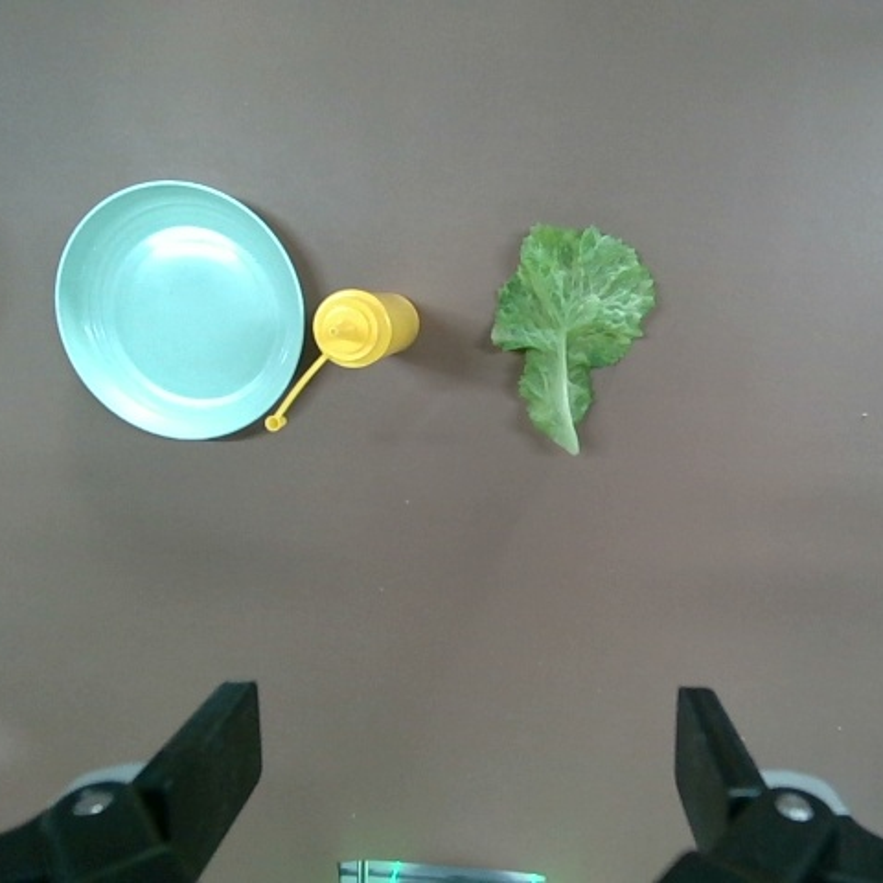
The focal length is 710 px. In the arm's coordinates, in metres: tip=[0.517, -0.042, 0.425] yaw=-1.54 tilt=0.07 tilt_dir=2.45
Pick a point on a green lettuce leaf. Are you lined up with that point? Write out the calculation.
Green lettuce leaf: pixel (574, 324)
Going straight down, the gripper lands at: (528, 428)
Offset right in the image ≈ 0.037 m
Offset up in the image ≈ 0.084 m
Image right, in the arm's axes = (cos(yaw), sin(yaw)) = (cos(-1.54), sin(-1.54)) = (0.031, -1.000)
Image up, in the arm's axes = (-sin(yaw), cos(yaw)) = (1.000, 0.031)
Move = offset right × image right + offset up × image up = 0.037 × (0.031, -1.000) + 0.084 × (1.000, 0.031) = (0.085, -0.034) m
Target = tip + move = (0.517, -0.042) + (0.085, -0.034) = (0.602, -0.076) m
Length of the move = √(0.085² + (-0.034)²) = 0.092 m
Lined up (within 0.02 m)? 0.092 ≥ 0.02, so no
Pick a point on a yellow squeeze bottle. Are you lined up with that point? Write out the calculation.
Yellow squeeze bottle: pixel (361, 328)
Going straight down, the gripper lands at: (528, 428)
Offset right in the image ≈ -0.094 m
Offset up in the image ≈ 0.084 m
Image right, in the arm's axes = (cos(yaw), sin(yaw)) = (cos(-1.54), sin(-1.54)) = (0.031, -1.000)
Image up, in the arm's axes = (-sin(yaw), cos(yaw)) = (1.000, 0.031)
Move = offset right × image right + offset up × image up = -0.094 × (0.031, -1.000) + 0.084 × (1.000, 0.031) = (0.081, 0.097) m
Target = tip + move = (0.517, -0.042) + (0.081, 0.097) = (0.598, 0.055) m
Length of the move = √(0.081² + 0.097²) = 0.126 m
Lined up (within 0.02 m)? 0.126 ≥ 0.02, so no
